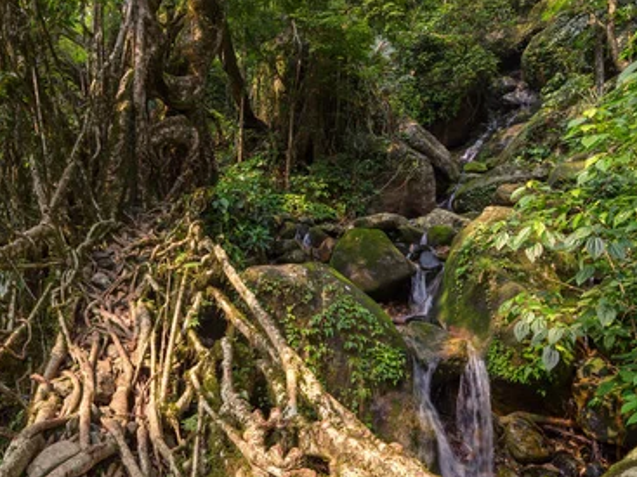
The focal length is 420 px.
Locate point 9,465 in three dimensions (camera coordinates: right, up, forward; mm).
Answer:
(-1418, -1044, 1637)

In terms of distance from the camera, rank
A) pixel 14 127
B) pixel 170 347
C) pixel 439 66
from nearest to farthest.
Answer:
pixel 170 347 → pixel 14 127 → pixel 439 66

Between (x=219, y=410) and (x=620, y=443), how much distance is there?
404cm

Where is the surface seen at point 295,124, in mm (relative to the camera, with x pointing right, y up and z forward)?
(-617, 2567, 9953)

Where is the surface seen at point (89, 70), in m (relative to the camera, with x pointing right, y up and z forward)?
(-2.70, 1.96, 4.73)

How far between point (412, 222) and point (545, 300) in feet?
16.7

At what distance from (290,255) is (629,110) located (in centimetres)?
396

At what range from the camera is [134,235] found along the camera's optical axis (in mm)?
4281

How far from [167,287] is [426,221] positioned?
665 cm

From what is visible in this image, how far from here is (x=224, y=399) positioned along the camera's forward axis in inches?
83.4

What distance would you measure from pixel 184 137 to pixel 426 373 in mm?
4139

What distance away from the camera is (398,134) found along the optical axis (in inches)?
434

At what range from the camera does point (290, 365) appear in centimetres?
212

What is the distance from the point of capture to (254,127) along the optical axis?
1016cm

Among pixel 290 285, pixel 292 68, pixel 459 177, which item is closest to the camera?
pixel 290 285

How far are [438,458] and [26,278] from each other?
4130 mm

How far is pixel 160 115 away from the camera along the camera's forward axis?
5858 mm

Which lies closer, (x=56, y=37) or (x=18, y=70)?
(x=18, y=70)

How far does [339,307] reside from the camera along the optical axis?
4.32 meters

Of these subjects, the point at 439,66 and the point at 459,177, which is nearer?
the point at 459,177

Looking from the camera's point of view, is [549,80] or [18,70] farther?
[549,80]

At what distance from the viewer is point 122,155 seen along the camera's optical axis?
446 cm

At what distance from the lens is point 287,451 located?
176 centimetres
